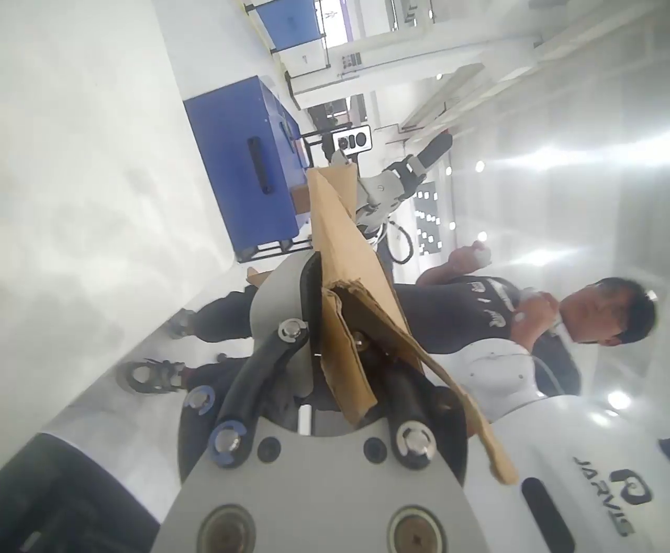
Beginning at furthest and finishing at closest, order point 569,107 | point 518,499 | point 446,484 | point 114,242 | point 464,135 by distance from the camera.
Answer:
point 464,135
point 569,107
point 114,242
point 518,499
point 446,484

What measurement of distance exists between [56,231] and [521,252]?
6.501m

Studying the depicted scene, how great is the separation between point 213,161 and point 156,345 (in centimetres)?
90.8

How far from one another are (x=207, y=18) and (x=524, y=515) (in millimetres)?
3710

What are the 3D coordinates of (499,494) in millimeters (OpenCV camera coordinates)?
(181, 227, 241)

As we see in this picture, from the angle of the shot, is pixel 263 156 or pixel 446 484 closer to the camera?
pixel 446 484

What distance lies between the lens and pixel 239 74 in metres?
2.886

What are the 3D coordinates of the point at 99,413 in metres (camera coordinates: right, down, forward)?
(-0.793, 0.482, 0.822)

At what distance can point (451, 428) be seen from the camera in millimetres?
66

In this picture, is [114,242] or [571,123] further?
[571,123]

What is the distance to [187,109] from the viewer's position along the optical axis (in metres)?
0.600

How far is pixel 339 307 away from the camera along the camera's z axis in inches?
3.81

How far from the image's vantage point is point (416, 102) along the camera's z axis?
6.180 m

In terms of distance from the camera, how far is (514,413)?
303 millimetres

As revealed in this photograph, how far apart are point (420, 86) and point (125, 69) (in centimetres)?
750.2

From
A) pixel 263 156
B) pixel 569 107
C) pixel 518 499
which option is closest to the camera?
pixel 518 499

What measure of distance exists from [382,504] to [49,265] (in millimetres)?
347

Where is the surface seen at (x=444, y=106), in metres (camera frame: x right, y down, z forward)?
(2.971, -4.221, 6.026)

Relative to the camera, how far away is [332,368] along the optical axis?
0.097m

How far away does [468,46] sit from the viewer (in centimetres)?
433.8

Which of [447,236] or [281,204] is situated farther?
[447,236]

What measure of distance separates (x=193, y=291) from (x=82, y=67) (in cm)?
35.3

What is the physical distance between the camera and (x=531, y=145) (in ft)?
14.908
